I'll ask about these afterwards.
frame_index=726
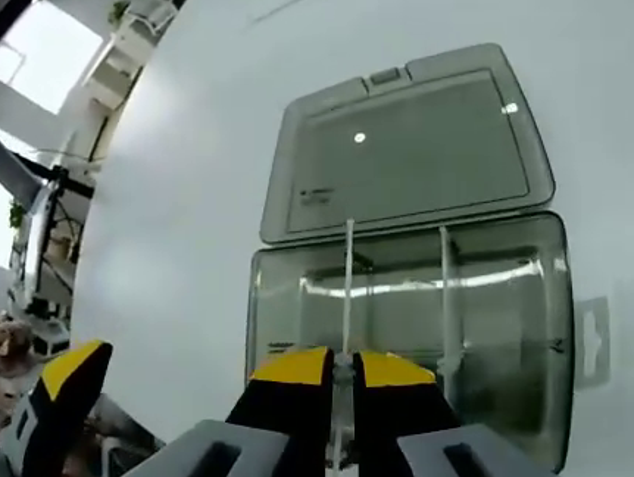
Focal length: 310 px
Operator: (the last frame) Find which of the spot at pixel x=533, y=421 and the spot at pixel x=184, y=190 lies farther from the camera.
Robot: the spot at pixel x=184, y=190
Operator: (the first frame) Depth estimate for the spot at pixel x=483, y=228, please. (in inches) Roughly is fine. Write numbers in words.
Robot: five inches
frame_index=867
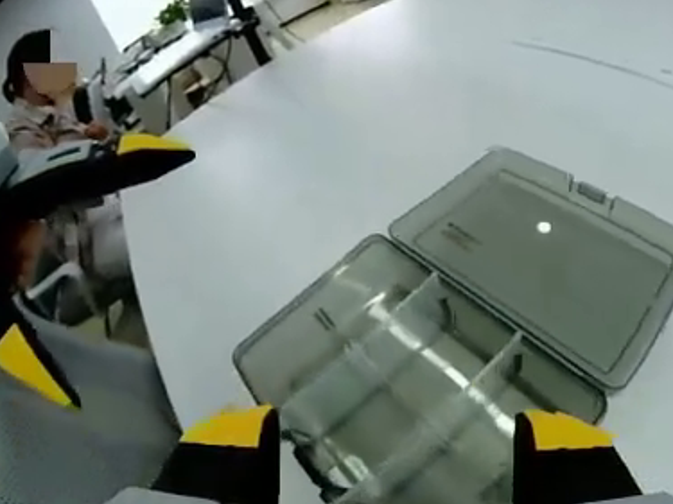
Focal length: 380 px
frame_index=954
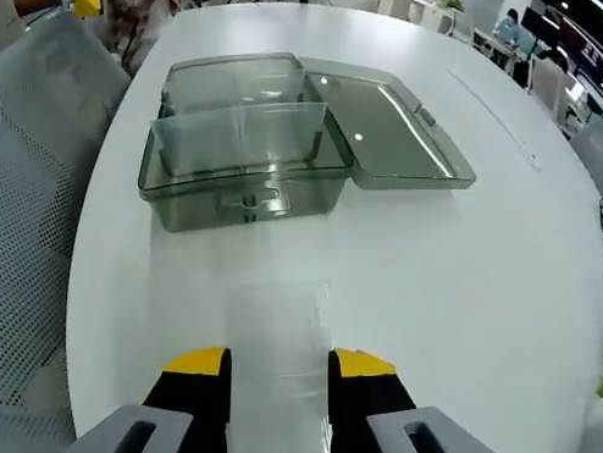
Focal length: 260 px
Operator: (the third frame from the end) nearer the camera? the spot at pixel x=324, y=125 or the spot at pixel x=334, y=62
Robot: the spot at pixel x=324, y=125
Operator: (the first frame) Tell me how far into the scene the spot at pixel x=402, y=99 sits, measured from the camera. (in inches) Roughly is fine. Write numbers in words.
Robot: seven inches
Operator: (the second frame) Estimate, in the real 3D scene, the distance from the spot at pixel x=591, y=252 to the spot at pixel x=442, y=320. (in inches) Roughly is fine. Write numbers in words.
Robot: four inches
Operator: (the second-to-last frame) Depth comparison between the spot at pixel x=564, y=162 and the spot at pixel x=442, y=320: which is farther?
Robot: the spot at pixel x=564, y=162
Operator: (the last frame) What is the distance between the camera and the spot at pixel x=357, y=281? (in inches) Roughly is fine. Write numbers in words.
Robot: six inches
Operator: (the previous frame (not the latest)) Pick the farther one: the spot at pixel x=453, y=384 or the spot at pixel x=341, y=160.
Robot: the spot at pixel x=341, y=160
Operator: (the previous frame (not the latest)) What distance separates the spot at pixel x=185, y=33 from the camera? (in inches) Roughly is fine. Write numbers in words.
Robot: ninety-nine inches
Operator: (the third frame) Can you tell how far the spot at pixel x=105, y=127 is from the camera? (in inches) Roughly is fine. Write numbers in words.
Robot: nine inches
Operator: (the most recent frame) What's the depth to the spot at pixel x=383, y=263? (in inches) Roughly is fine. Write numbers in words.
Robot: six inches
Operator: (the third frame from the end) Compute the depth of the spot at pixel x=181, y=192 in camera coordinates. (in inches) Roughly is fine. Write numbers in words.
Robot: thirteen inches
